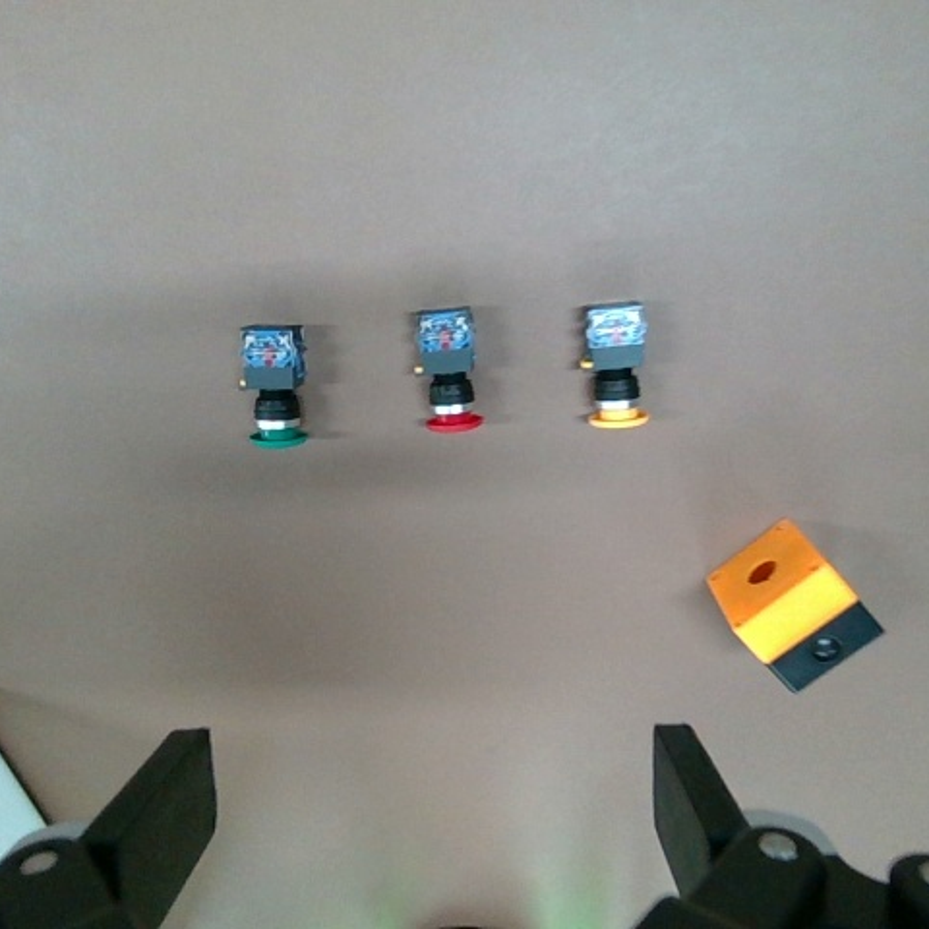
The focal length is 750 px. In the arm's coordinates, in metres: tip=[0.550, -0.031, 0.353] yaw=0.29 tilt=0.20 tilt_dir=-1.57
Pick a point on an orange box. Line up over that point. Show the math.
Orange box: at (792, 604)
Spot straight below the gripper: (490, 396)
Offset right in the image: about 0.189 m
Offset up in the image: about -0.117 m
Image right, in the arm's axes = (cos(yaw), sin(yaw)) = (cos(0.29), sin(0.29)) = (0.958, 0.286)
Image up, in the arm's axes = (-sin(yaw), cos(yaw)) = (-0.286, 0.958)
Move = offset right * image right + offset up * image up = 0.189 * (0.958, 0.286) + (-0.117) * (-0.286, 0.958) = (0.215, -0.058) m
New position = tip + move = (0.550, -0.031) + (0.215, -0.058) = (0.765, -0.089) m
Length of the move = sqrt(0.215^2 + (-0.058)^2) = 0.223 m
Lined up before the move (within 0.02 m)? 0.223 >= 0.02, so no
